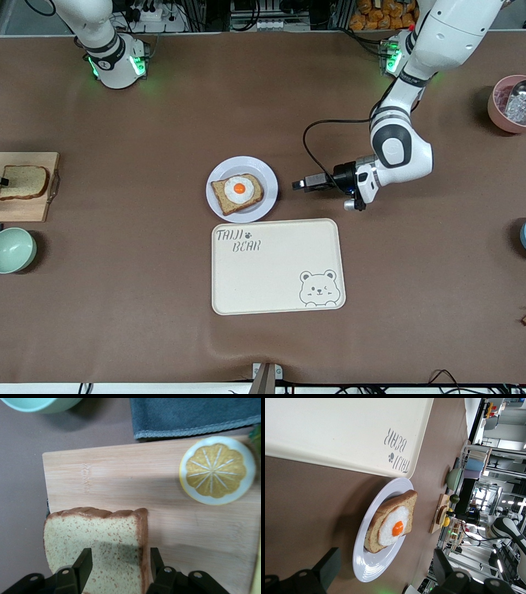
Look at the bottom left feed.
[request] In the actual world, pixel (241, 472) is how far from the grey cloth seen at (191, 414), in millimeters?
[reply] 67
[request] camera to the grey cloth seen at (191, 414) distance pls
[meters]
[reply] 0.143
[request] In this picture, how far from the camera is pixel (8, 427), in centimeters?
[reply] 23.8
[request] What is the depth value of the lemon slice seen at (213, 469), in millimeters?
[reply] 135
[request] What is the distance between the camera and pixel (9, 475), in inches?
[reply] 10.1
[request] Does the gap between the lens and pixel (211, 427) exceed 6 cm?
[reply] Yes.
